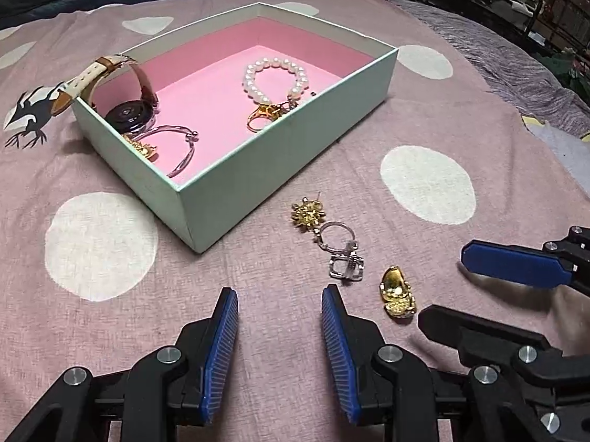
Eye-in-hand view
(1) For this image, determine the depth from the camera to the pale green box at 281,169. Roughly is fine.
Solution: 0.17 m
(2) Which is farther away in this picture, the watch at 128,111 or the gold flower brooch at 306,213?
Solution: the watch
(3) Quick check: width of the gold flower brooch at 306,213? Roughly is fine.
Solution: 0.02 m
